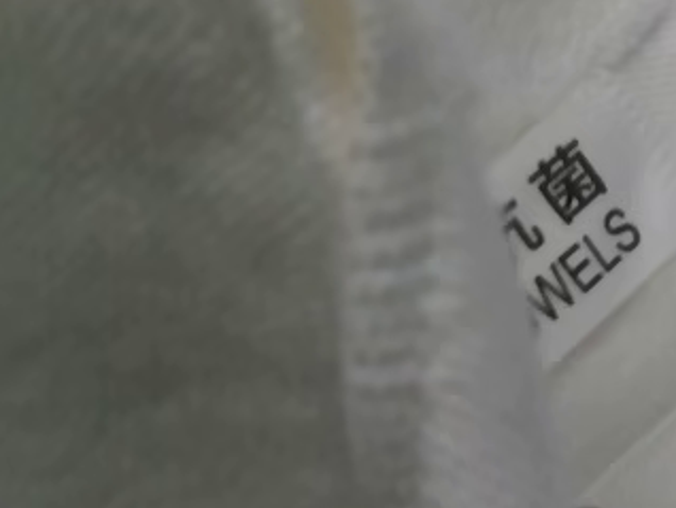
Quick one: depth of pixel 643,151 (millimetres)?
201 mm
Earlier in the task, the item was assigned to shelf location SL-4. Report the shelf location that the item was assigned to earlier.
The item was assigned to shelf location SL-4.
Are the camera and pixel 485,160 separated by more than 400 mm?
nope
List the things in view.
There is blurry greyish fabric with a ridged, stitched-looking edge, a white label with black printing, and pale white material around it.
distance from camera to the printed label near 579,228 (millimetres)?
198 mm
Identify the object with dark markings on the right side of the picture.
It is a white label printed with black Chinese characters and the letters "WELS".
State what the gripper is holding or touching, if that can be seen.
Can't tell; no gripper visible
